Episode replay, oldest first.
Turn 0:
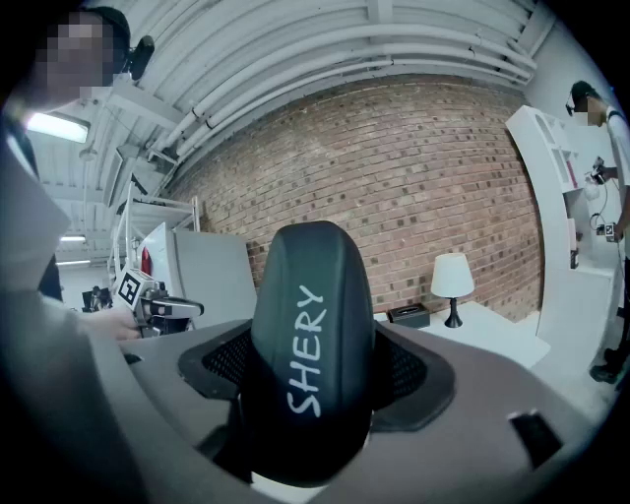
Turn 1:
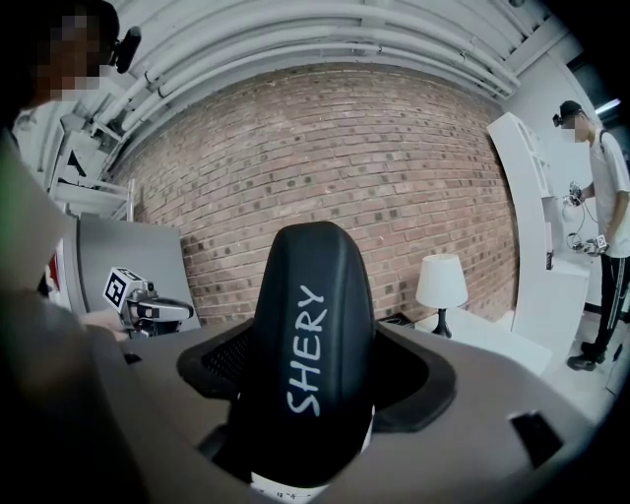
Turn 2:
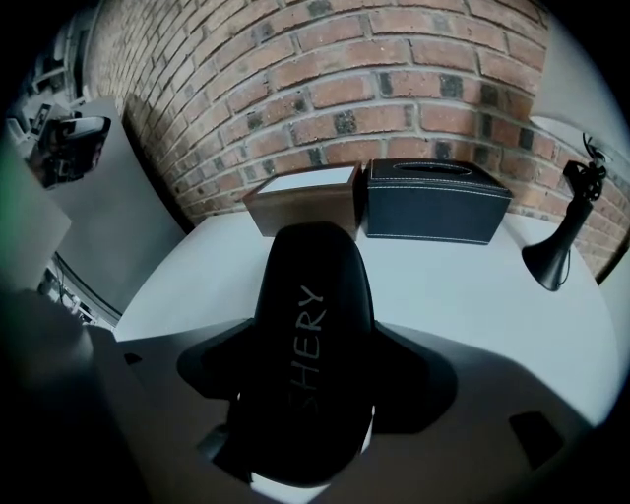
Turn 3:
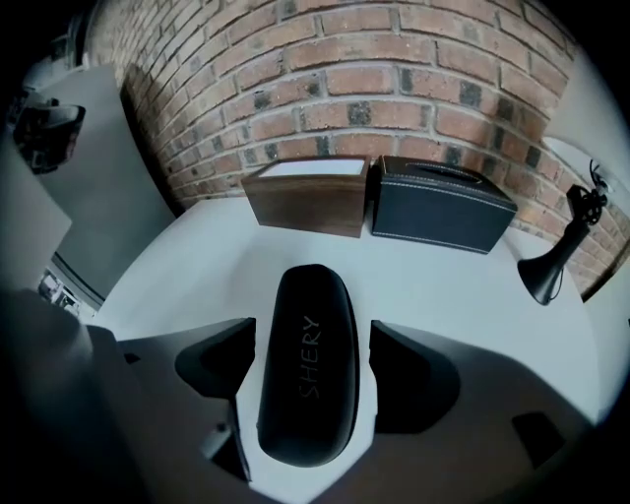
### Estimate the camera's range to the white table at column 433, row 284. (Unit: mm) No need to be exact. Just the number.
158

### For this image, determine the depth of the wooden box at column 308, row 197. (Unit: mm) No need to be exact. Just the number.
208

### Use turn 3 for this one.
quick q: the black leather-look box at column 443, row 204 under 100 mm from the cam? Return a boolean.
False

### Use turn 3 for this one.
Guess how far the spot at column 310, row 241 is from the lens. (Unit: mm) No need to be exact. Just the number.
242

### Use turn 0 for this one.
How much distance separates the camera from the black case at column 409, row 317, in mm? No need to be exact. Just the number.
669

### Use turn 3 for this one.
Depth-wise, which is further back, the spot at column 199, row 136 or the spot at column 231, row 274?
spot at column 199, row 136

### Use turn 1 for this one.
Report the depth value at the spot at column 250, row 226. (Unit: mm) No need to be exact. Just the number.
682

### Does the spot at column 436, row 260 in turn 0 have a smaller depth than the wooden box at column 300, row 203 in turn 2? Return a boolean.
False

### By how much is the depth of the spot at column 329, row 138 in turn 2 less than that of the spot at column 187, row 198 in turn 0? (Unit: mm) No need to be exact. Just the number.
1066

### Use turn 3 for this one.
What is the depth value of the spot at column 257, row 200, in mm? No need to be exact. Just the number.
245

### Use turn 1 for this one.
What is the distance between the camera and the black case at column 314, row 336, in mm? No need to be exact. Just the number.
68

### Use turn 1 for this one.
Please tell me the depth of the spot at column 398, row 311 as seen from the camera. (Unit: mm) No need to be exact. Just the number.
677

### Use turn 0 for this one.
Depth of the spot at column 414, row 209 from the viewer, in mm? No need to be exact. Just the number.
767

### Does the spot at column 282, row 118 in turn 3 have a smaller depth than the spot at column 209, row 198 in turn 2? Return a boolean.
True

